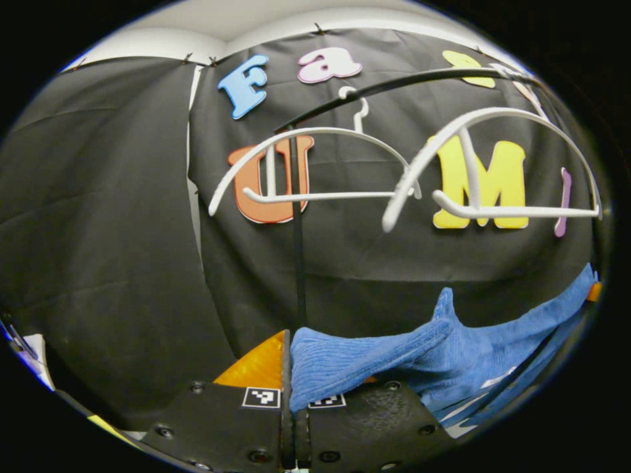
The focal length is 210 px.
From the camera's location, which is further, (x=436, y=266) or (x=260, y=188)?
(x=260, y=188)

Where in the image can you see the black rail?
(401, 82)

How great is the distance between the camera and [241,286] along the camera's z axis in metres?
0.720

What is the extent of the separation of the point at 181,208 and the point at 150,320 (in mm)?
485

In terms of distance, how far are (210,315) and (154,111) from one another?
37.73 inches

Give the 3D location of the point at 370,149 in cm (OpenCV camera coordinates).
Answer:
(15.4, -26.8, 51.6)

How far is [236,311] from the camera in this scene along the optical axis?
73.6 centimetres

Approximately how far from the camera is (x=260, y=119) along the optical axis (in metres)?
0.585

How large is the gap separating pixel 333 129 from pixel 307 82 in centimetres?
53.9

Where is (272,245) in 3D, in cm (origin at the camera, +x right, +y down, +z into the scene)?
(-13.4, 3.2, 64.5)

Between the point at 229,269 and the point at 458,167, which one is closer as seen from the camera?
the point at 458,167

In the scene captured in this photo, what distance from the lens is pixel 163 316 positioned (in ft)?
1.827

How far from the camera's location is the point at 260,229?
2.124 ft

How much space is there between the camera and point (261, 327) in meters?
0.725

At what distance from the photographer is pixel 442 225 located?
1.595 ft

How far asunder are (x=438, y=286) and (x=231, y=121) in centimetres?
90.9

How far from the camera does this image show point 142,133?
461 mm

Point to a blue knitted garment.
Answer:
(442,351)

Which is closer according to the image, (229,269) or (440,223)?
(440,223)
